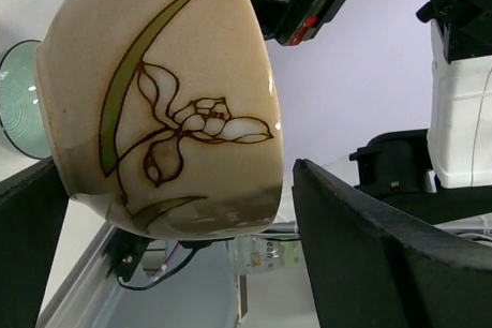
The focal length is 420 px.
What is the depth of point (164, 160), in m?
0.115
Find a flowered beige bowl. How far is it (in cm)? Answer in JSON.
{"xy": [160, 102], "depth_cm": 11.0}
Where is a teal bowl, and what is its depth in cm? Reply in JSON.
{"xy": [8, 95], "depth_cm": 39.8}
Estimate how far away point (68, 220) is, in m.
0.498
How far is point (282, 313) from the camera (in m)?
1.093
